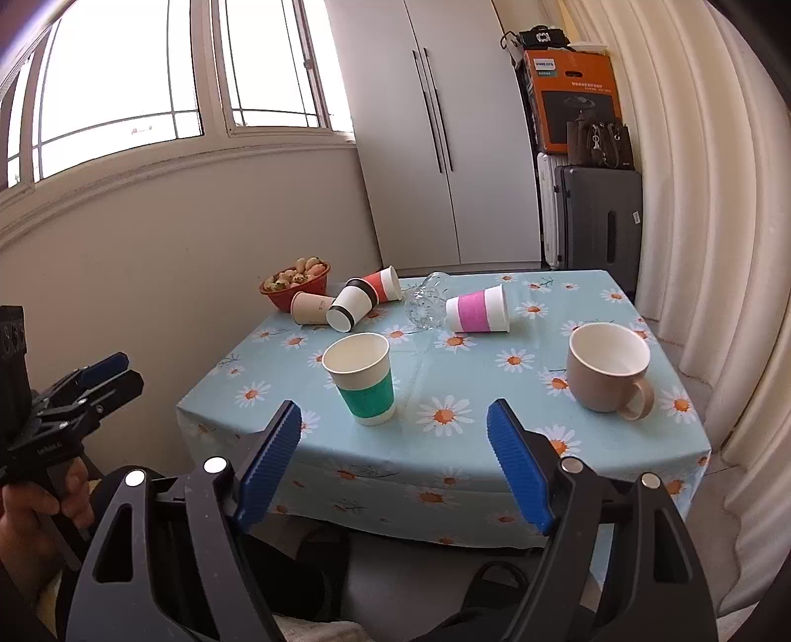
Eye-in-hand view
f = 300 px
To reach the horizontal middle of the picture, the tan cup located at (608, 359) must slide left.
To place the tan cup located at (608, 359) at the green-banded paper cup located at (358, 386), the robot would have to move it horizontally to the left in the image.
